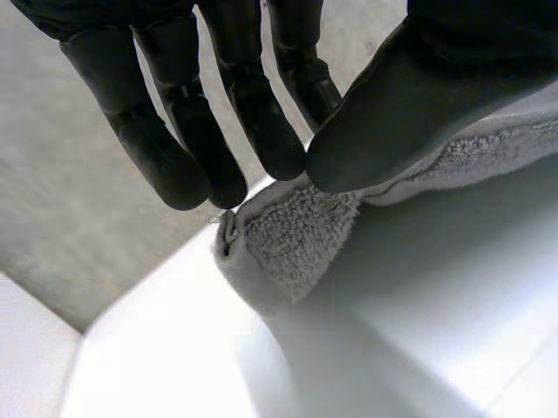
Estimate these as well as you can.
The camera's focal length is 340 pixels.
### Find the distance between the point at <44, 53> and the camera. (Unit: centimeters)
Estimated at 50.9 centimeters.

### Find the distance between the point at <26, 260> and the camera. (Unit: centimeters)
Estimated at 55.1 centimeters.

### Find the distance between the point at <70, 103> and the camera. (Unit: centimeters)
Estimated at 53.3 centimeters.

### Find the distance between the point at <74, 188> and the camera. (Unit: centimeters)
Estimated at 55.7 centimeters.

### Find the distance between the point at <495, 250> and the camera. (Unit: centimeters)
Estimated at 22.4 centimeters.

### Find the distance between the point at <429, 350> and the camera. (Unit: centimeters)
Estimated at 19.9 centimeters.

